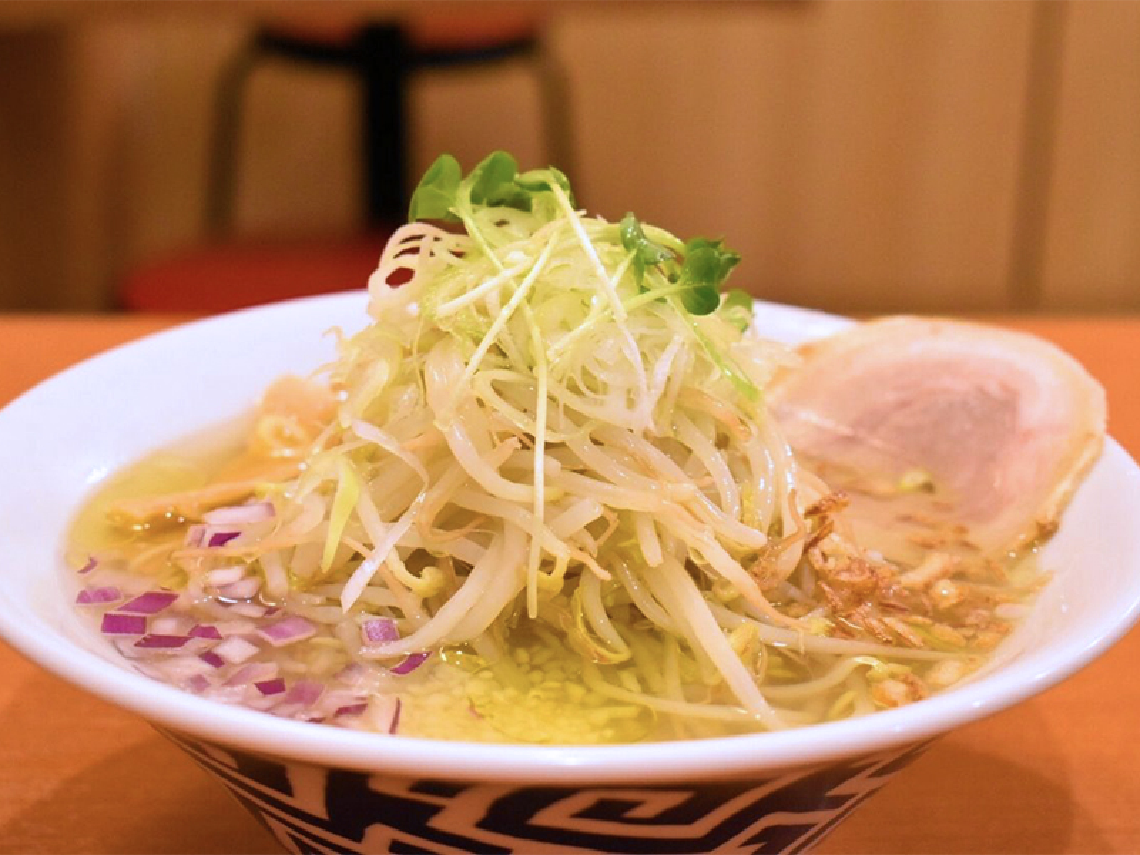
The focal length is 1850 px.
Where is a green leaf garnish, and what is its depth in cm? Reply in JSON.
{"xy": [706, 274], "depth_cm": 34.8}
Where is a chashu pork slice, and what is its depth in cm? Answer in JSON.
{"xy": [944, 431], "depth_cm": 42.0}
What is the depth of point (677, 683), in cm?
33.6
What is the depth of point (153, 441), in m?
0.415
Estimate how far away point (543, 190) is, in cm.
36.4
